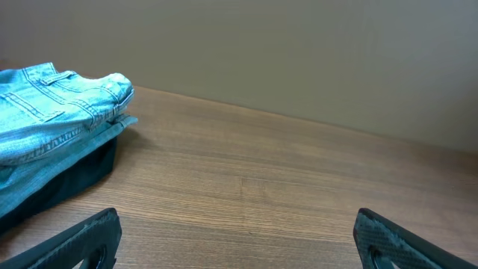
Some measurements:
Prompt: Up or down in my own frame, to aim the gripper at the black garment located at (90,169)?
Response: Shift down.

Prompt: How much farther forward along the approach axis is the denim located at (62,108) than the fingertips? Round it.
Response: Around 21 cm forward.

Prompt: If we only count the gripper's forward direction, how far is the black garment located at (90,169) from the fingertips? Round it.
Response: About 18 cm, forward only.

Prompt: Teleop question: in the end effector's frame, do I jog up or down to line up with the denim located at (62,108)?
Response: Move down.

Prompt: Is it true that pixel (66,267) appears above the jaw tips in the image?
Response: No.

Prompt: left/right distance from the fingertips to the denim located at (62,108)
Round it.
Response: Approximately 22 cm left.

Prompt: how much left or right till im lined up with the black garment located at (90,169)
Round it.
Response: It's 19 cm left.

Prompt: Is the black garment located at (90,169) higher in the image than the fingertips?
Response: Yes.

